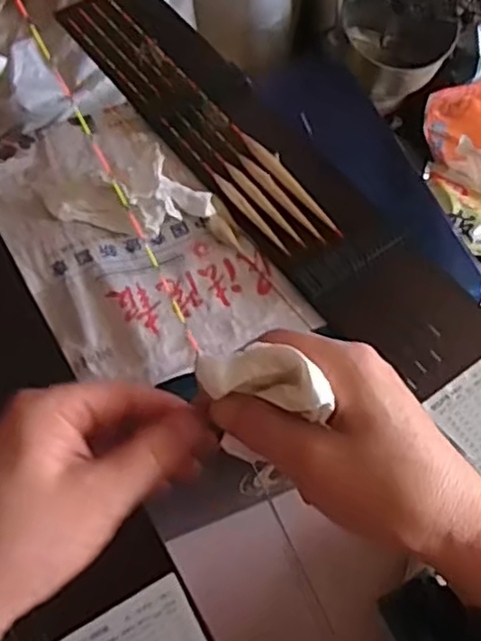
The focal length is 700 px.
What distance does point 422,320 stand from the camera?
0.512 metres

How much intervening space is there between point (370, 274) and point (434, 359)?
0.273ft

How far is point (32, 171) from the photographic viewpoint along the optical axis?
1.972ft

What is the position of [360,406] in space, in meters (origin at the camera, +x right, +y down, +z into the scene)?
(0.051, 0.036, 0.292)

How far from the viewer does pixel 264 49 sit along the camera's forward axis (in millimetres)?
1063

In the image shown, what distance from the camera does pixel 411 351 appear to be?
499 mm

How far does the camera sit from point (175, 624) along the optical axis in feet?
1.399

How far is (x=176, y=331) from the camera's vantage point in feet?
1.687

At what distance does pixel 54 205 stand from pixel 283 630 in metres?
0.673

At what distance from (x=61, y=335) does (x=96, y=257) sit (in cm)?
7.0

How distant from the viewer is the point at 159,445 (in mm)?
324

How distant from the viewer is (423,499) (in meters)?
0.280

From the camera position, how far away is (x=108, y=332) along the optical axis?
0.517m

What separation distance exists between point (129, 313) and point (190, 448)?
0.664 feet

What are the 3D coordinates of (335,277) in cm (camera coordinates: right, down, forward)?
(7.4, -3.3, 53.2)

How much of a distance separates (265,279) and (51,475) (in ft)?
0.911

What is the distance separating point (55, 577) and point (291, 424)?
0.115 m

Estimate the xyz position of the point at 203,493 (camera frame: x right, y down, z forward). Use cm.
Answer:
(-3.7, 18.1, 75.1)
